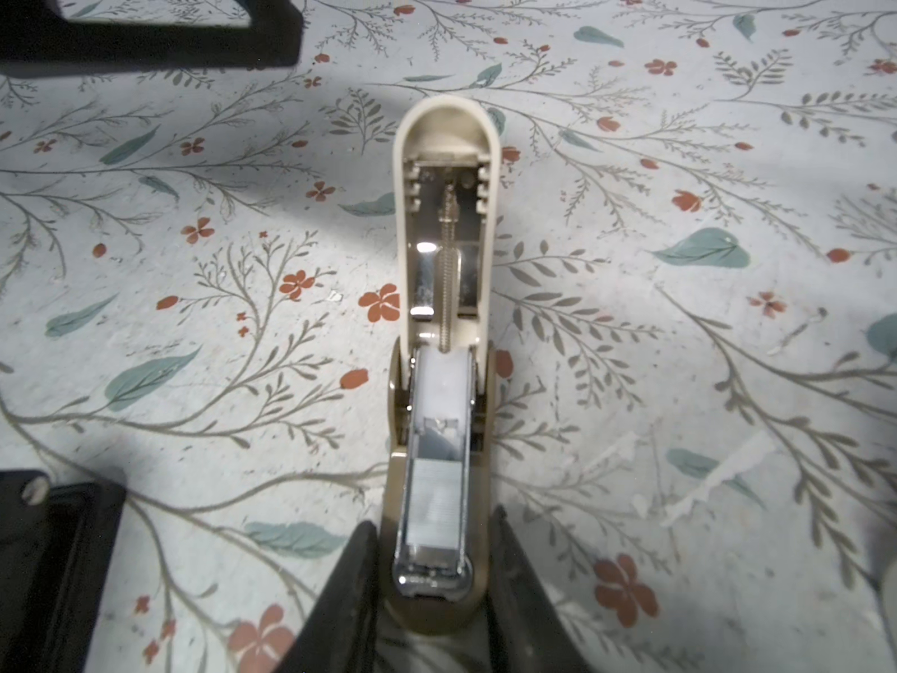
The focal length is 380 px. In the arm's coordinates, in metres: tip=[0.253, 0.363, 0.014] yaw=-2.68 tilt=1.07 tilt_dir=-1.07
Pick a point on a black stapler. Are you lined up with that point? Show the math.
Black stapler: at (3, 554)
Where the gripper would land, going straight down: (429, 543)
Offset right in the picture ≈ -0.092 m
Offset up in the picture ≈ -0.002 m
Picture right, in the arm's axes = (cos(yaw), sin(yaw)) = (cos(-2.68), sin(-2.68)) = (-0.895, -0.445)
Picture up, in the arm's axes = (-sin(yaw), cos(yaw)) = (0.445, -0.895)
Move = offset right × picture right + offset up × picture up = -0.092 × (-0.895, -0.445) + (-0.002) × (0.445, -0.895) = (0.081, 0.043) m
New position = tip + move = (0.253, 0.363) + (0.081, 0.043) = (0.334, 0.406) m
Length of the move = √(0.081² + 0.043²) = 0.092 m
Lined up (within 0.02 m)? 0.092 ≥ 0.02, so no
